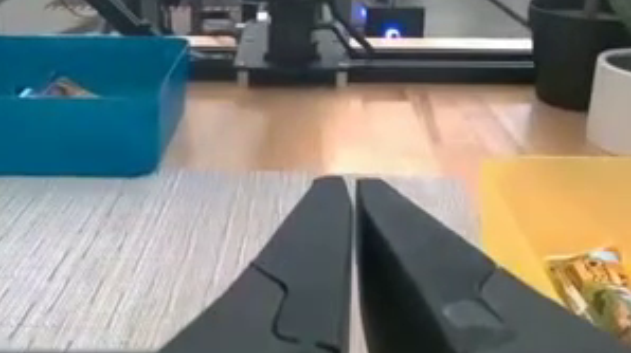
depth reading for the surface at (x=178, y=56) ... 61.0 centimetres
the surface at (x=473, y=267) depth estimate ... 7.6 centimetres
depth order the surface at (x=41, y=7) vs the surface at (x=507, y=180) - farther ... the surface at (x=41, y=7)
